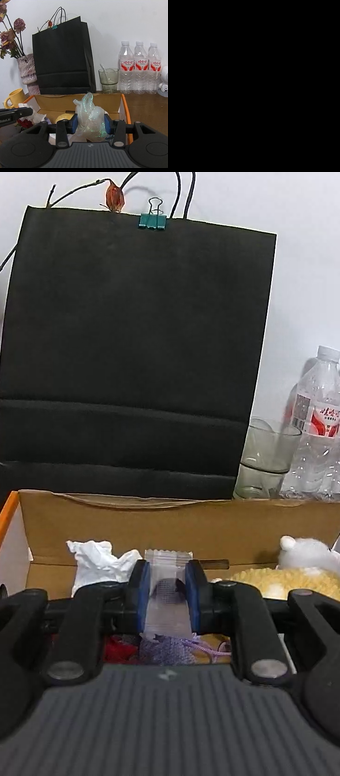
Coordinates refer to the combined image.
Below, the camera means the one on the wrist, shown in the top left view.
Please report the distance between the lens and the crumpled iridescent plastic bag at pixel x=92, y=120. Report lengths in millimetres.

Estimated at 117 millimetres.

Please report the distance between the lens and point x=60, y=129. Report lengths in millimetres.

Estimated at 73 millimetres.

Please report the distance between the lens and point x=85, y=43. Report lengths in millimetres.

Estimated at 319 millimetres.

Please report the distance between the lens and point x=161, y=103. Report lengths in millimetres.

Estimated at 277 millimetres.

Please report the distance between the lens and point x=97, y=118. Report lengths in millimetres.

Estimated at 118 millimetres.

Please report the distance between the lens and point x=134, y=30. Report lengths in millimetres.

Estimated at 329 millimetres.

